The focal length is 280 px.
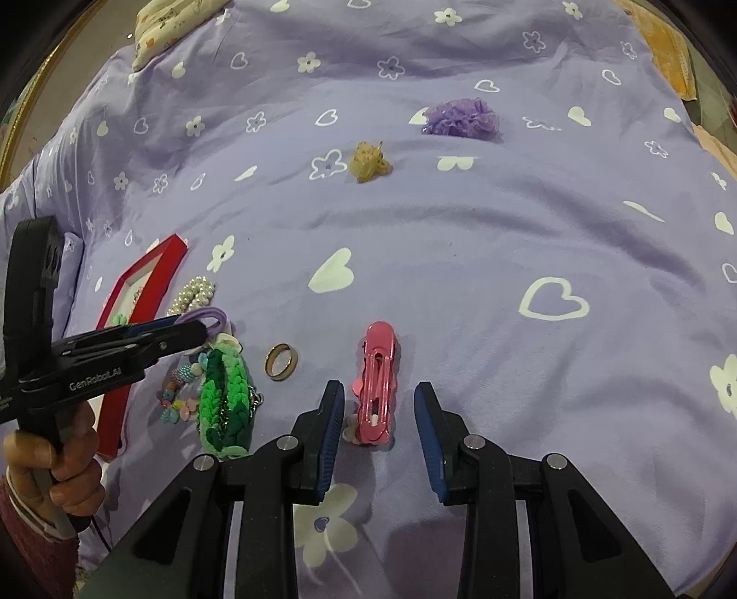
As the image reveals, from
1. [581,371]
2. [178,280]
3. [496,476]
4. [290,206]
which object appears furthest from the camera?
[178,280]

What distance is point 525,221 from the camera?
0.519 feet

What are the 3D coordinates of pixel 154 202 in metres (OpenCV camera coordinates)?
(-0.449, -0.232, 0.414)

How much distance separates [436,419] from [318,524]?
7.4cm

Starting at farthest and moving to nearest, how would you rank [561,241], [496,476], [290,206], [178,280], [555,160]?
[178,280] → [290,206] → [555,160] → [561,241] → [496,476]

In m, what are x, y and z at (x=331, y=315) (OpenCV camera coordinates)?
(-0.026, 0.000, 0.171)

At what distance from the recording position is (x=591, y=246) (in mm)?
137

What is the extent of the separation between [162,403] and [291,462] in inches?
7.05

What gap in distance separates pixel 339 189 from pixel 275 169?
128mm

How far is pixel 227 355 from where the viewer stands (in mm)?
167

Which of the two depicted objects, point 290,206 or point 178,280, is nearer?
point 290,206

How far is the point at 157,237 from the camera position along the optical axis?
1.282 ft

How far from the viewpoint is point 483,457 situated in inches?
2.67

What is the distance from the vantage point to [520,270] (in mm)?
145

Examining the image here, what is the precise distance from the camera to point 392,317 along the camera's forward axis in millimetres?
155

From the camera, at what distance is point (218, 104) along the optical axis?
359 millimetres

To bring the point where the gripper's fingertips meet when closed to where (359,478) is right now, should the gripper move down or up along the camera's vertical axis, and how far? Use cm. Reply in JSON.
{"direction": "down", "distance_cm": 3.5}

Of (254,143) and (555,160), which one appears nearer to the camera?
(555,160)

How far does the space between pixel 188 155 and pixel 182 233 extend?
0.213 m

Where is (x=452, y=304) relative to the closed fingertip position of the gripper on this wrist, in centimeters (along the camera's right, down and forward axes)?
(4.0, -4.2, 1.8)

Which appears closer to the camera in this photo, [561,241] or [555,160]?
[561,241]

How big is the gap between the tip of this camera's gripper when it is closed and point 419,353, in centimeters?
2.9

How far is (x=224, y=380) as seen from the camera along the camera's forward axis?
0.516 feet

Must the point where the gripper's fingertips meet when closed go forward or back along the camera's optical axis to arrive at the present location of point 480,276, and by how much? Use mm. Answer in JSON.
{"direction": "forward", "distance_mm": 22}

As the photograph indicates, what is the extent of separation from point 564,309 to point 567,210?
0.079 m

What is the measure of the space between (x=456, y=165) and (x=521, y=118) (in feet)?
0.492

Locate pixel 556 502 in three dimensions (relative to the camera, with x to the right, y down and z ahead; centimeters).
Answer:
(4.5, 4.6, 4.8)
